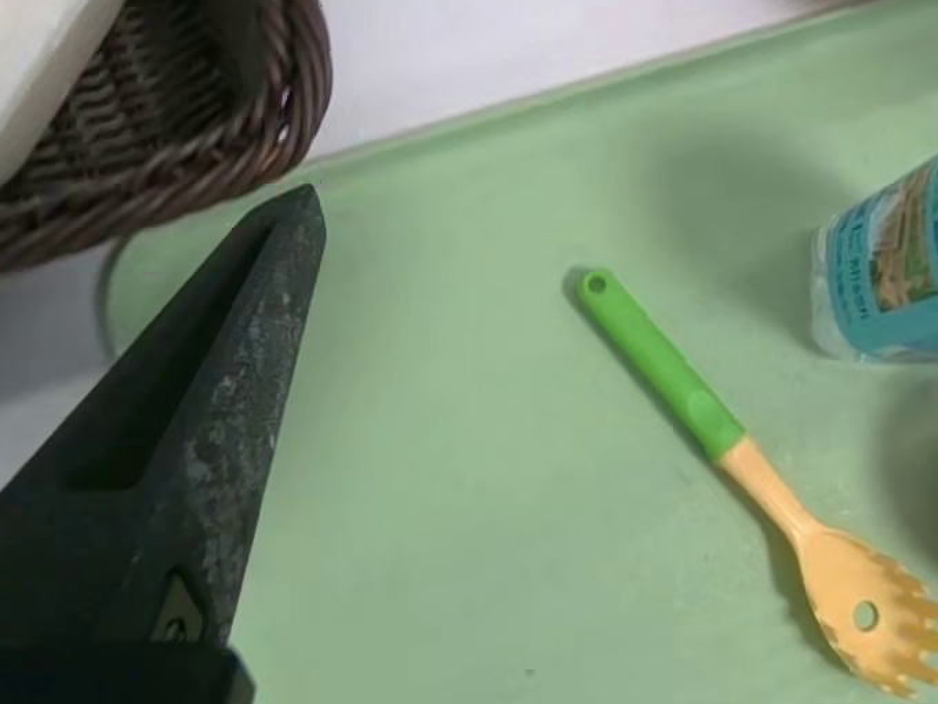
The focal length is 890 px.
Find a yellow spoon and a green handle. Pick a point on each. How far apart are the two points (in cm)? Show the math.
Yellow spoon: pixel (876, 613), depth ≈ 29.4 cm
Green handle: pixel (613, 305), depth ≈ 30.5 cm
Difference across the image ≈ 13.4 cm
Depth difference = 30.5 − 29.4 = 1.1 cm
Straight-line distance = √(difference across the image² + depth difference²) = √(13.4² + 1.1²) = 13.4 cm
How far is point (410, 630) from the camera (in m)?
0.281
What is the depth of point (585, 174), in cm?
32.7
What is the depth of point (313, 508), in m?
0.285
